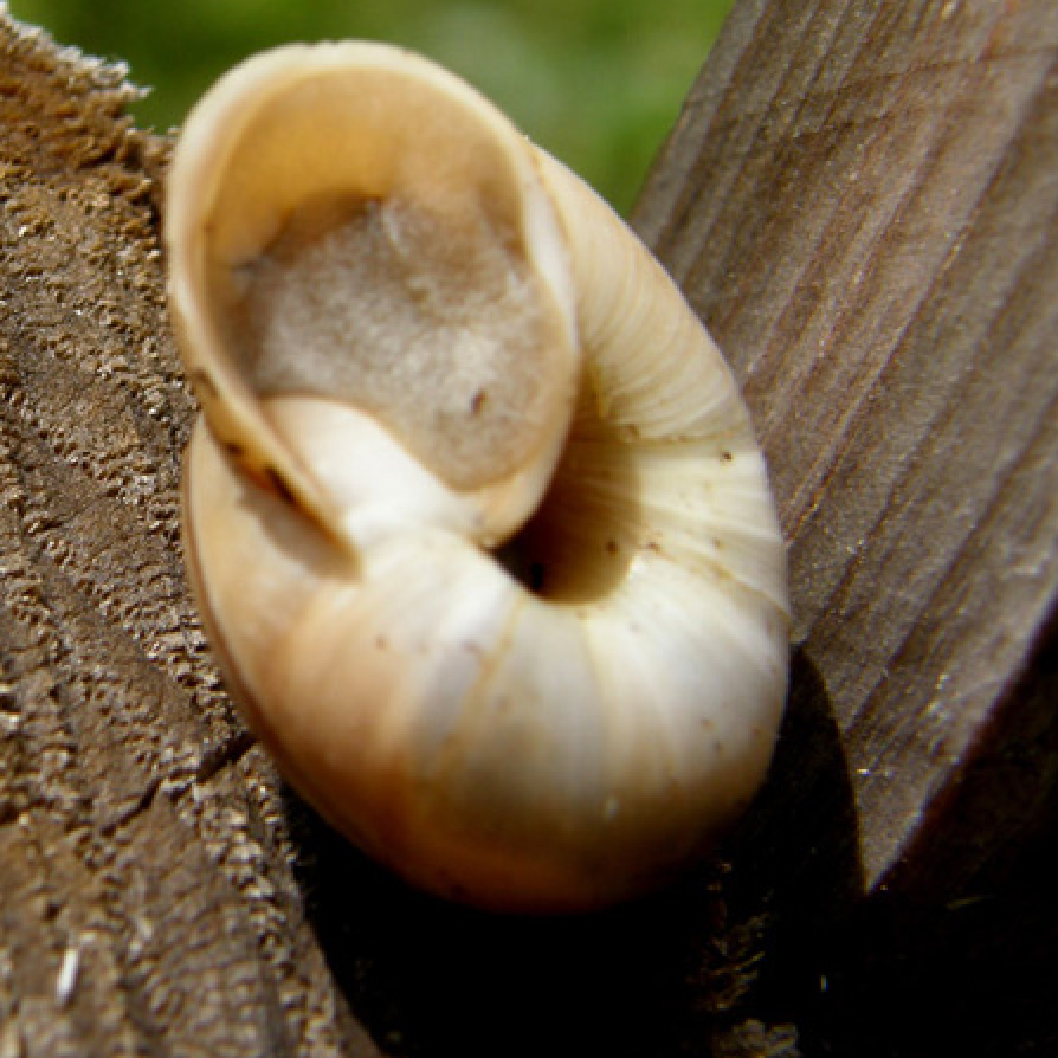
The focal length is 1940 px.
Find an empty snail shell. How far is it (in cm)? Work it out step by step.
Location: (462, 491)
Endpoints: (285, 50), (626, 895)
Apparent size = √((626 - 285)² + (895 - 50)²) = 911 px
True size ≈ 1.8 cm
Depth = focal length × true size / apparent size = 1940 × 1.8 / 911 = 3.8 cm
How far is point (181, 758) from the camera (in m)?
0.039
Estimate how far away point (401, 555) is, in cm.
3.5
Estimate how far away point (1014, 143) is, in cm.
3.8
